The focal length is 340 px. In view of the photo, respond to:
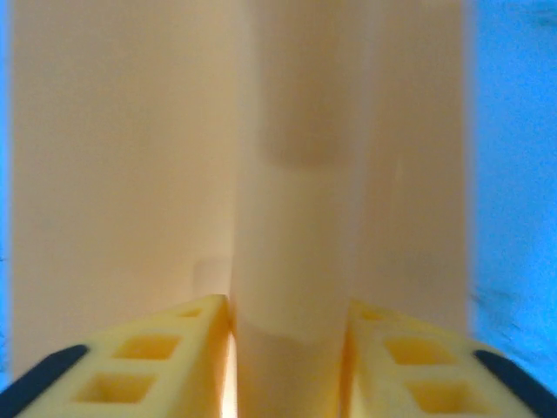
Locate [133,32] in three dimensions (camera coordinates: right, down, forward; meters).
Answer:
(-0.036, -0.044, 0.084)

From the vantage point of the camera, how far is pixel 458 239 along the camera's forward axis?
0.344ft

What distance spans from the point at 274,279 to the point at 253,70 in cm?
5.3

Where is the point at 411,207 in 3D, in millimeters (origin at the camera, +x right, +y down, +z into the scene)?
(40, 0, 101)

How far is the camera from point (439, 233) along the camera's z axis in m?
0.104

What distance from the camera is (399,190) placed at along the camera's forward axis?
100 mm

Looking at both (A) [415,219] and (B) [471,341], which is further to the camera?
(A) [415,219]

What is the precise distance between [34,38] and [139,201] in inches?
1.83

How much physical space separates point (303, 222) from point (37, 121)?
73 millimetres

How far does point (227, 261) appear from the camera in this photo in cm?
10.0

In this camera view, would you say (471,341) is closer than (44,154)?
Yes

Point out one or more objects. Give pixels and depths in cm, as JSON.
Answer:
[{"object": "paper", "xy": [122, 174], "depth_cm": 9.2}]

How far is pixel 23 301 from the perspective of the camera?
0.318 feet

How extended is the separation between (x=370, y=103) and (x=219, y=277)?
6.5 centimetres

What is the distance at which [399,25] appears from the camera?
0.294 feet

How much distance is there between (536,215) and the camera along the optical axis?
0.347ft

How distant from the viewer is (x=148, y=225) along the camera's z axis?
3.75 inches
